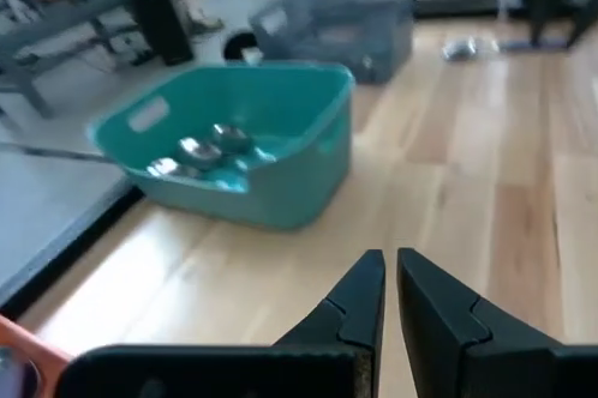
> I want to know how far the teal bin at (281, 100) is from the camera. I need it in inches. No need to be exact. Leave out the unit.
15
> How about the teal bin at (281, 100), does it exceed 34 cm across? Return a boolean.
False
